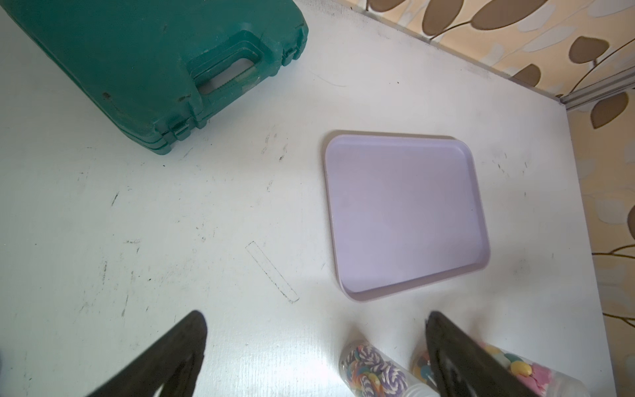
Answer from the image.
Ignoring sideways offset, the lilac tray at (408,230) is ahead of the fingertips along the tool axis by 22.9 centimetres.
The remaining forward travel before the fingers are even with the green plastic tool case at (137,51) is 17.9 centimetres.
Relative to my fingers, the green plastic tool case is on my left.
Looking through the wrist camera, the vertical separation between the gripper's forward line and the green plastic tool case is 10.8 centimetres up.
Measured against the claw, the lilac tray lies right.
